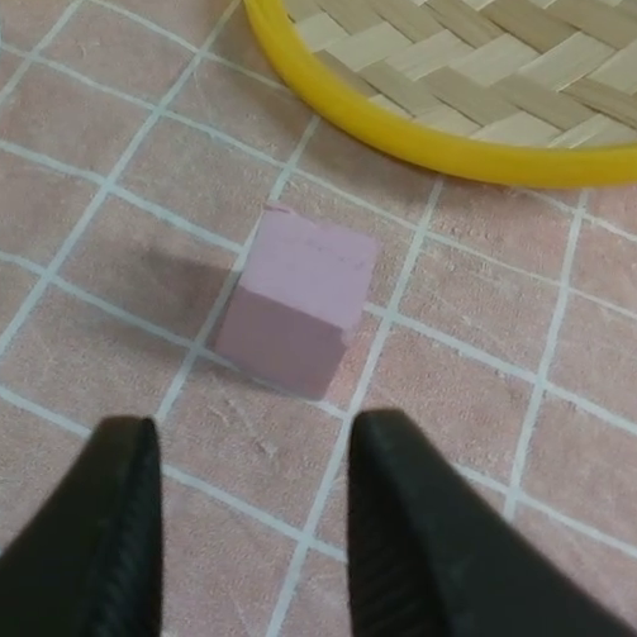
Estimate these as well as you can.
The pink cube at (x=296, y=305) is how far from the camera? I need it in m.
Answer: Seen from the camera, the pink cube at (x=296, y=305) lies at a depth of 0.304 m.
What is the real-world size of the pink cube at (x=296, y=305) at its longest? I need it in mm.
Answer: The actual length of the pink cube at (x=296, y=305) is close to 48 mm.
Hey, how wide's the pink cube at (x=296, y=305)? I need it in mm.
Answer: From the image, the width of the pink cube at (x=296, y=305) is estimated at 33 mm.
